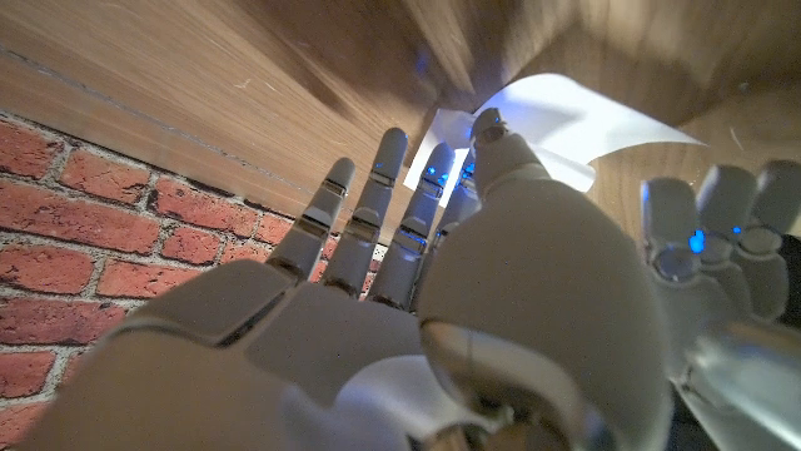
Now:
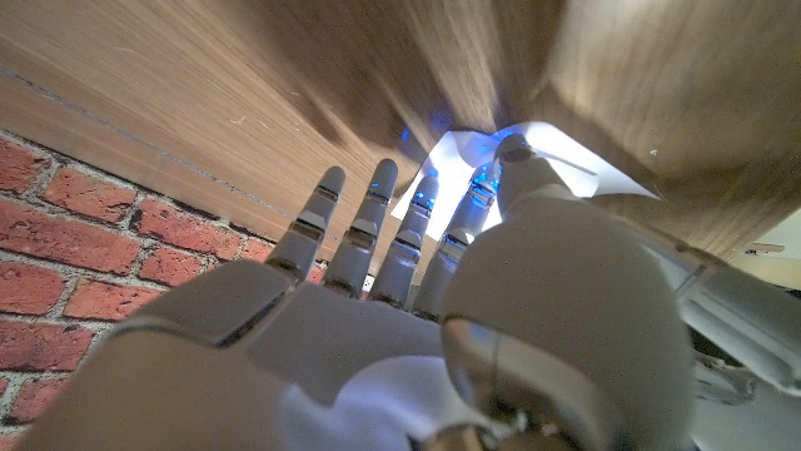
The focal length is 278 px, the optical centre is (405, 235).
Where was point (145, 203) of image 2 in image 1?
[160, 183]
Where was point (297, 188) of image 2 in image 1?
[308, 158]
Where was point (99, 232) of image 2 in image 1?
[119, 214]
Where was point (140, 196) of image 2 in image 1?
[154, 176]
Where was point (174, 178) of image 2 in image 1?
[185, 155]
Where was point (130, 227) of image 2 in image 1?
[148, 208]
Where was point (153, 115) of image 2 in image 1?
[153, 85]
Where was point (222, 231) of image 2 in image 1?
[237, 208]
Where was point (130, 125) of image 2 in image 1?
[133, 99]
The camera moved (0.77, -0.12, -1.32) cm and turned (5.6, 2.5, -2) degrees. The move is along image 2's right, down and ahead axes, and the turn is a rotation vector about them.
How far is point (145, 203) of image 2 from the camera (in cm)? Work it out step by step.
Match in image 1: (160, 183)
Lens distortion: small
Corrected for the turn = (160, 183) rotated by (-5.6, -2.5, 2) degrees = (143, 200)
Parallax in y = 200 - 203 = -3 px, too small to triangulate
Depth ≈ 47.7 cm
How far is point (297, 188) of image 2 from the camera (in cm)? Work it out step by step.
Match in image 1: (308, 158)
Lens distortion: small
Corrected for the turn = (308, 158) rotated by (-5.6, -2.5, 2) degrees = (299, 182)
Parallax in y = 182 - 188 = -6 px, too small to triangulate
Depth ≈ 28.5 cm
